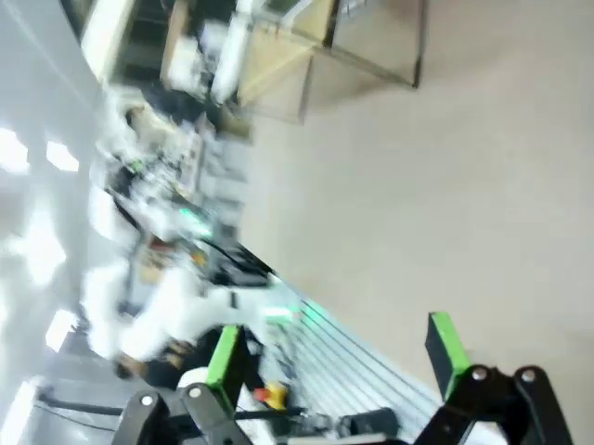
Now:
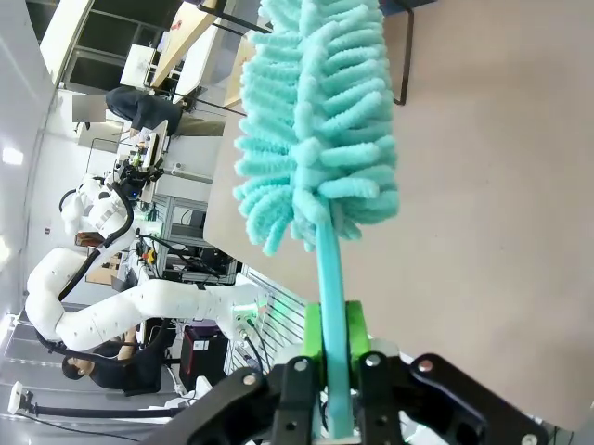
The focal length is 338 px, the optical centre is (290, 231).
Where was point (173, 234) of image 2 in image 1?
[223, 237]
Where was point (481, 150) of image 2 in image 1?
[499, 135]
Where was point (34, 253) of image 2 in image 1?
[92, 256]
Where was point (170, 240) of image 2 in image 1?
[221, 243]
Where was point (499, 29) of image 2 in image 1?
out of view
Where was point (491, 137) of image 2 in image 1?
[510, 118]
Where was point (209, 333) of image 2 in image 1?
hidden
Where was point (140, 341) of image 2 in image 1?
[190, 343]
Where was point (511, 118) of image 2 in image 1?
[532, 92]
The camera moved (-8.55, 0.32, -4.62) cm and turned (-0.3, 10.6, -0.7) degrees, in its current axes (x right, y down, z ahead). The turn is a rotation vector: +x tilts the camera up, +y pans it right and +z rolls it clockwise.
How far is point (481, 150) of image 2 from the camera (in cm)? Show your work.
In image 1: (499, 135)
Lens distortion: too large to triangulate
Depth ≈ 39.5 cm
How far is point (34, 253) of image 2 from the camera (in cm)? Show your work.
In image 1: (92, 256)
Lens distortion: too large to triangulate
Depth ≈ 535.7 cm
